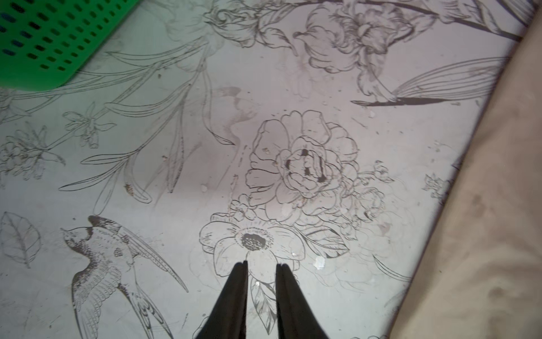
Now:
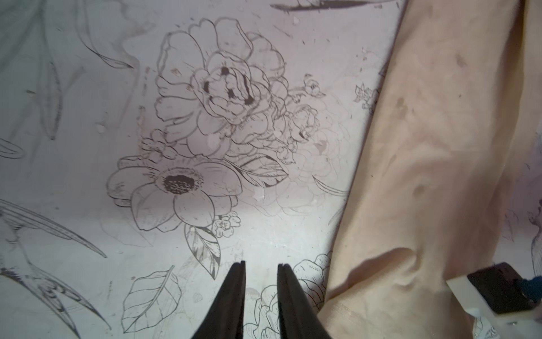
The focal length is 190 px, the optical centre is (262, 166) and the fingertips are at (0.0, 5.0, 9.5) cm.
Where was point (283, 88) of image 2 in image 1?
[354, 171]
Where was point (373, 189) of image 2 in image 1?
[440, 285]
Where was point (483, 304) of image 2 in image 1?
out of view
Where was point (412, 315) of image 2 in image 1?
out of view
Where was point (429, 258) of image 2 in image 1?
out of view
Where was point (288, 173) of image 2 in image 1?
[349, 248]
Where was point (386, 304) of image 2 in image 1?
out of view
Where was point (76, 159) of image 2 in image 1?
[183, 209]
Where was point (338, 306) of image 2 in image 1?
out of view
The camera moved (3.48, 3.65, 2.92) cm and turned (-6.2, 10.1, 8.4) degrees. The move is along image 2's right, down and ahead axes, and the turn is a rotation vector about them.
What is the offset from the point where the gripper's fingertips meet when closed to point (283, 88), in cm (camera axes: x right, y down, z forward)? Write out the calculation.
Same point in image 1: (354, 171)
Lens distortion: small, but non-square pixels can throw off triangulation
Depth: about 16.4 cm
Right of the camera: about 1.8 cm
Down from the camera: about -6.2 cm
From the fingertips = (right, down, depth) - fingertips = (1.8, -6.2, 16.4) - (0.0, 5.0, 9.5) = (1.8, -11.2, 6.9) cm
Between the fingers? no
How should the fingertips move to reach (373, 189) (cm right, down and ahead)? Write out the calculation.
Same point in image 1: (440, 285)
Lens distortion: small, but non-square pixels can throw off triangulation
Depth: about 19.1 cm
Right of the camera = (x - centre x) * depth / focal length = (373 - 262) * 19.1 / 190 = 11.2 cm
Down from the camera = (y - centre y) * depth / focal length = (189 - 166) * 19.1 / 190 = 2.3 cm
From the fingertips = (right, down, depth) - fingertips = (11.2, 2.3, 19.1) - (0.0, 5.0, 9.5) = (11.2, -2.7, 9.6) cm
Between the fingers? no
